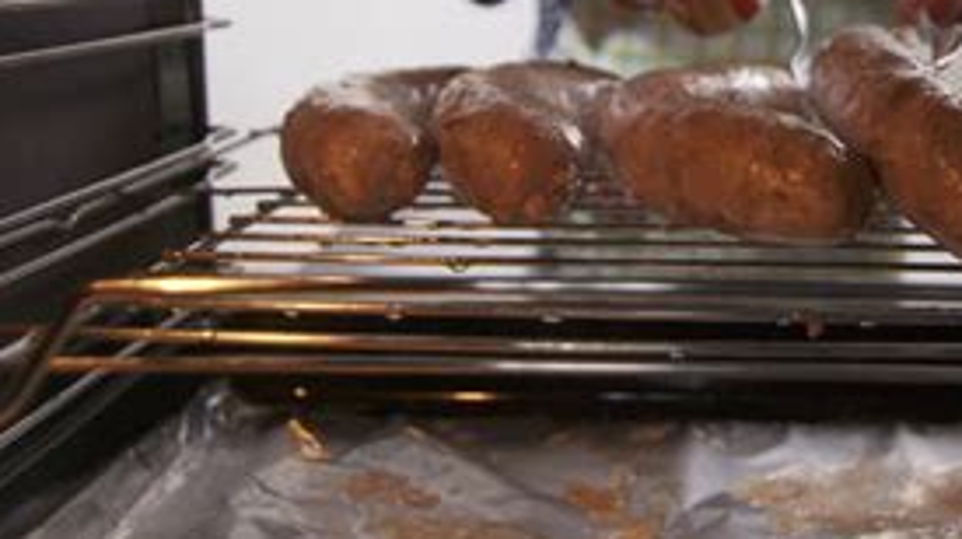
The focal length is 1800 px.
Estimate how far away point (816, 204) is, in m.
0.760
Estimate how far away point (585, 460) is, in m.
0.890
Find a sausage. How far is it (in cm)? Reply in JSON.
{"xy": [732, 155], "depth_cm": 77.5}
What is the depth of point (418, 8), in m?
1.037
